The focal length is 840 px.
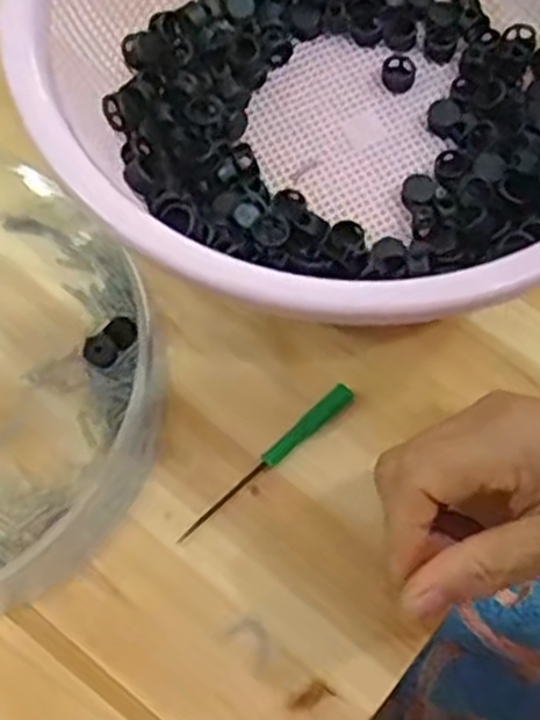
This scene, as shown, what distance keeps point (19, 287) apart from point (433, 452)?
0.755ft

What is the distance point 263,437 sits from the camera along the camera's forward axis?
385mm

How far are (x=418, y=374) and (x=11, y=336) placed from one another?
0.623ft

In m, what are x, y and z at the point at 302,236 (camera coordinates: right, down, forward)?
(0.017, -0.056, 0.391)

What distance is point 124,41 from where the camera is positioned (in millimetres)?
427

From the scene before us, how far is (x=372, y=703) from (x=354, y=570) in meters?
0.054

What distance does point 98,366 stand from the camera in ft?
1.287

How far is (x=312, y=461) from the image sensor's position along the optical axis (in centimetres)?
37.8

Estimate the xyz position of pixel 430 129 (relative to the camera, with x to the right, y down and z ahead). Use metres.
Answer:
(0.083, -0.117, 0.427)

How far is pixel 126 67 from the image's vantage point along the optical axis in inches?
16.61

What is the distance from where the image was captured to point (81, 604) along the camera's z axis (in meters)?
0.369

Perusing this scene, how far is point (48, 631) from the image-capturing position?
1.206 ft

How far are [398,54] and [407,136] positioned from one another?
1.83 inches

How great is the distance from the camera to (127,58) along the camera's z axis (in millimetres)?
424

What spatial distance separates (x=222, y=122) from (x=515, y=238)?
160mm

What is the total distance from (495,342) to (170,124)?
18.8 cm

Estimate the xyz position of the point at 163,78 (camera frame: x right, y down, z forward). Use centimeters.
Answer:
(-4.9, -13.5, 42.7)

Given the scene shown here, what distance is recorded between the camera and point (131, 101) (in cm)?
41.7
